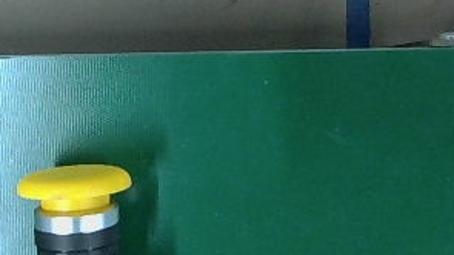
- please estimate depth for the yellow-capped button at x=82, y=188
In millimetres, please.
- Measured from the camera, the yellow-capped button at x=82, y=188 is 235 millimetres away.
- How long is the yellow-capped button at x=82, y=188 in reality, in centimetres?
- In real life, the yellow-capped button at x=82, y=188 is about 3.7 centimetres long.
